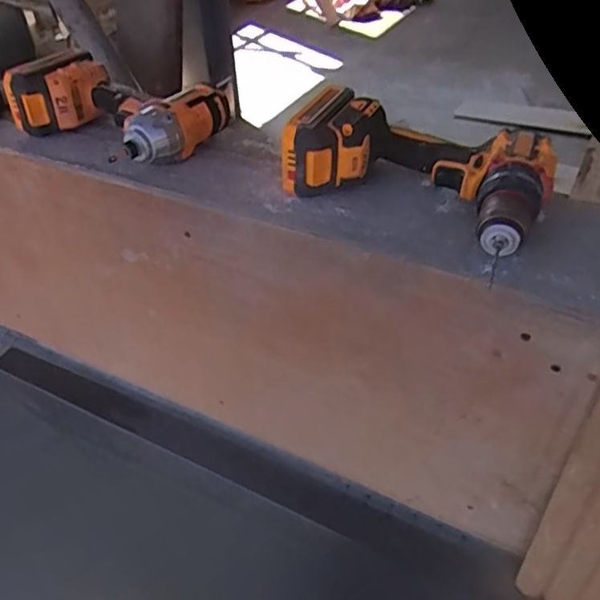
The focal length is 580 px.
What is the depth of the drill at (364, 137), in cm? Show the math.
Edge pixels: (285, 123), (543, 207)
Actual span ≈ 25.6 cm
Span in the image = √((543 - 285)² + (207 - 123)²) = 271 px
Distance from the camera = focal length × actual span / span in the image = 580 × 25.6 / 271 = 54.8 cm
